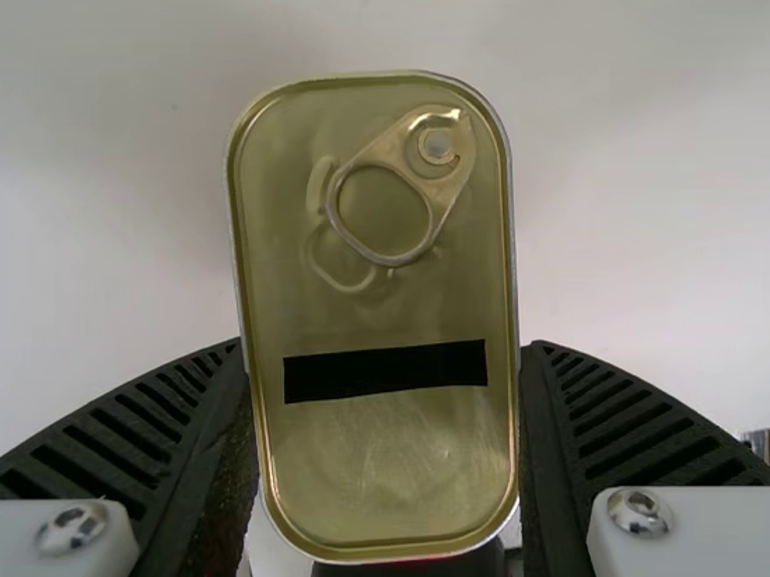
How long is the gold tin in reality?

3.9 in

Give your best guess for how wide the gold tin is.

2.2 in

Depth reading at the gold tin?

4.4 in

